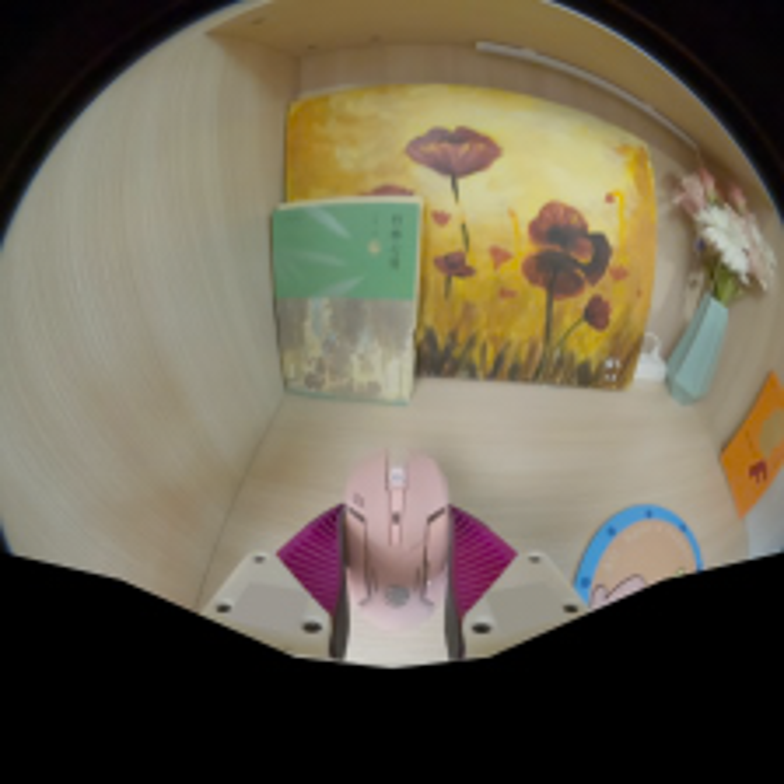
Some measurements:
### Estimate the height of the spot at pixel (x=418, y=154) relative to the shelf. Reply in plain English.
It's 28.6 centimeters up.

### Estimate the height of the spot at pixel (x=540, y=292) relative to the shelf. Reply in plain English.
It's 13.1 centimeters up.

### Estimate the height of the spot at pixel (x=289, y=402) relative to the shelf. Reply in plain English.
Its height is 0.0 centimeters.

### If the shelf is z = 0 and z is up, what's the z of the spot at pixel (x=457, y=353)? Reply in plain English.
Its height is 4.3 centimeters.

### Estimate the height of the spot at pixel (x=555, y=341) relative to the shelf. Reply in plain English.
Its height is 7.1 centimeters.

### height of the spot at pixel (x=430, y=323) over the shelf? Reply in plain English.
Its height is 8.0 centimeters.

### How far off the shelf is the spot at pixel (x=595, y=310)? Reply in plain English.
Its height is 11.9 centimeters.

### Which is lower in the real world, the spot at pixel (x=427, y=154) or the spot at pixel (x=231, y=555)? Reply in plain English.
It's the spot at pixel (x=231, y=555).

